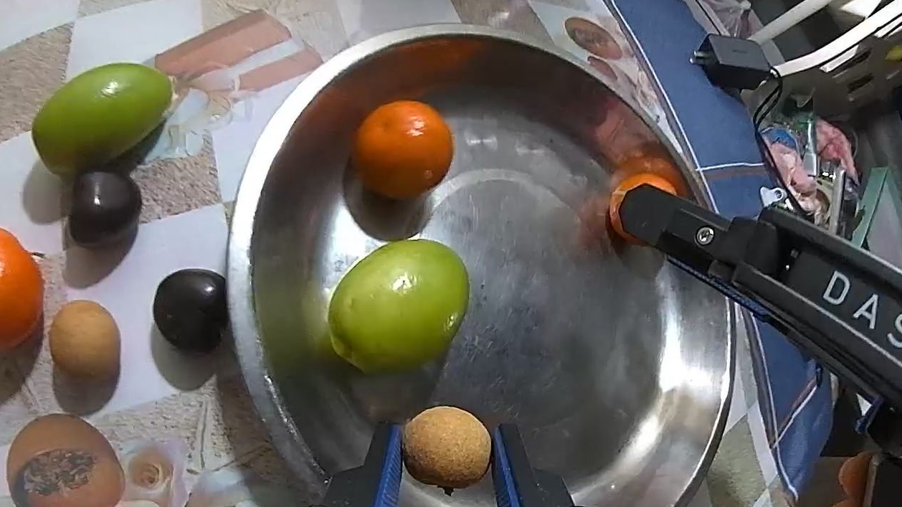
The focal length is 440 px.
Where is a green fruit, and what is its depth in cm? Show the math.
Pixel: (399, 303)
Edge pixels: (330, 306), (467, 306)
Apparent size = 467 − 330 = 137 px
Actual size ≈ 4.3 cm
Depth = focal length × actual size / apparent size = 440 × 4.3 / 137 = 13.8 cm
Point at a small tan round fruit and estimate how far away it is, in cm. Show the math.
Pixel: (443, 439)
Edge pixels: (447, 406), (447, 488)
Apparent size = 488 − 406 = 82 px
Actual size ≈ 2.3 cm
Depth = focal length × actual size / apparent size = 440 × 2.3 / 82 = 12.3 cm
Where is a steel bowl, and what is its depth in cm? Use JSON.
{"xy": [586, 343], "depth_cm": 19.6}
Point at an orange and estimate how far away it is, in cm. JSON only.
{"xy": [404, 145], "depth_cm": 14.1}
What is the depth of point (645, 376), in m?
0.21
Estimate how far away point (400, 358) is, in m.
0.13
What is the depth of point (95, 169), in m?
0.11
